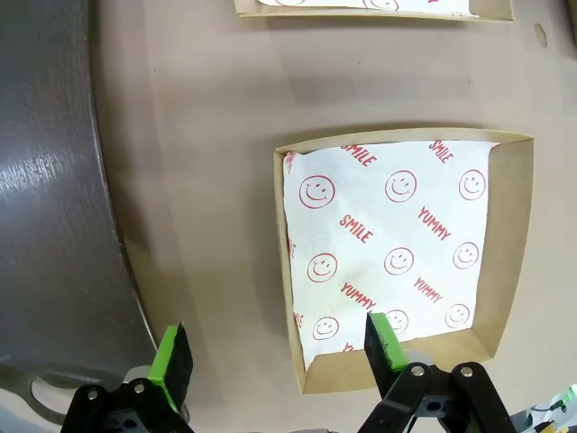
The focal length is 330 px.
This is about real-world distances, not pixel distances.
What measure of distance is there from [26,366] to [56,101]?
0.250 meters

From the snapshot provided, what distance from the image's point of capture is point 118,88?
5.83 inches

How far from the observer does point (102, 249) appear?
174 millimetres

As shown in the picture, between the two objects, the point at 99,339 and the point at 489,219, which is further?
the point at 99,339

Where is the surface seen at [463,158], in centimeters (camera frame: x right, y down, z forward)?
(9.7, -3.4, 16.0)

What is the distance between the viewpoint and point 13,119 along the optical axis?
0.146 metres

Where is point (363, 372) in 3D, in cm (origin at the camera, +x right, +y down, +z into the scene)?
(4.7, 9.4, 18.4)

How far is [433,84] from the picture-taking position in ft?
0.486

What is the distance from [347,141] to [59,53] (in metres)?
0.169

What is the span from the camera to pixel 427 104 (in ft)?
0.498

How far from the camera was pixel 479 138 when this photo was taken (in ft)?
0.484

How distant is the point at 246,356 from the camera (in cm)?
20.3

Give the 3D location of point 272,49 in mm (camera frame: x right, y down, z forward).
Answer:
(-7, -83, 144)

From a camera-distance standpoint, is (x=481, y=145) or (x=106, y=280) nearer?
(x=481, y=145)

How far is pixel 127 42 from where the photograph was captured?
140mm

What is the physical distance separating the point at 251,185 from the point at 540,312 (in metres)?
0.241

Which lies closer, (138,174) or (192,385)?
(138,174)

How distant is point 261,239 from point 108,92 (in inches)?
4.63

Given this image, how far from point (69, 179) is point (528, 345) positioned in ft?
1.183

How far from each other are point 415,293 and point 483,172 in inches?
3.30

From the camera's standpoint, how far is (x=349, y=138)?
0.152 meters
